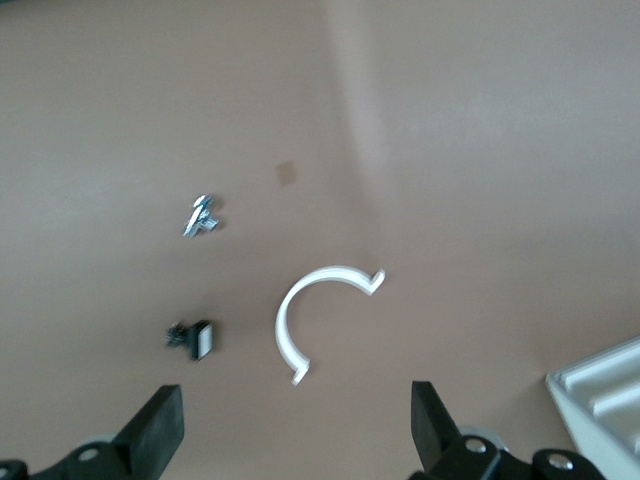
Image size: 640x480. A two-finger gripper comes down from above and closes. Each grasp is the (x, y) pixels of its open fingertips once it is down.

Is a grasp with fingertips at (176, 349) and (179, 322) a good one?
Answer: Yes

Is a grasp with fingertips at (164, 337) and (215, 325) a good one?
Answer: Yes

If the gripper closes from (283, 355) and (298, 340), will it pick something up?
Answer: Yes

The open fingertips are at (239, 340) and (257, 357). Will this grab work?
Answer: No

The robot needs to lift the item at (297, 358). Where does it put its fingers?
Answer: [[284, 285], [300, 298]]

